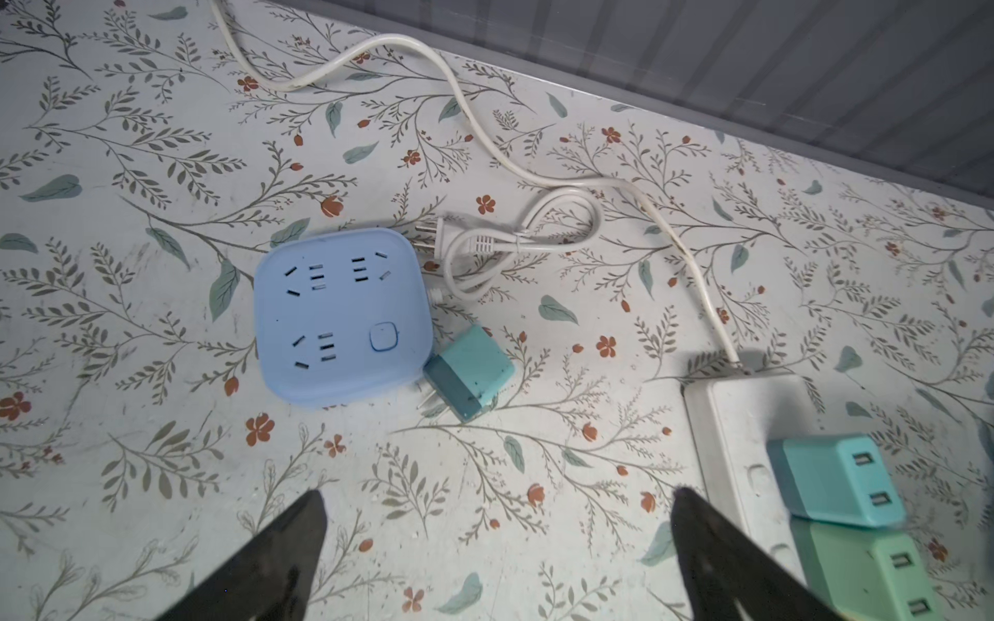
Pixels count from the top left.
**Question:** If the blue square socket cube at pixel (339, 317) were knocked straight sideways toward the closer of the photo's left and right edges, which edge would it head for, right or left?
**Answer:** Left.

**Question:** If a plate must go to the left of both the green plug at pixel (866, 570) and the loose teal plug at pixel (467, 370) in the image, which one must it go beside, the loose teal plug at pixel (467, 370) or the green plug at pixel (866, 570)?
**Answer:** The loose teal plug.

**Question:** For the blue square socket cube at pixel (339, 317) to switch to the other side of the gripper, must it move right or left in the camera's view?
**Answer:** Right.

**Question:** A person faces the camera. To push the loose teal plug at pixel (467, 370) toward the blue plug at pixel (836, 479), which way should they slide it, their left or right?
**Answer:** Left.

**Question:** If I flick the blue plug at pixel (836, 479) sideways toward whichever left-or-right border of the image is farthest, does it go left or right?
**Answer:** Left.

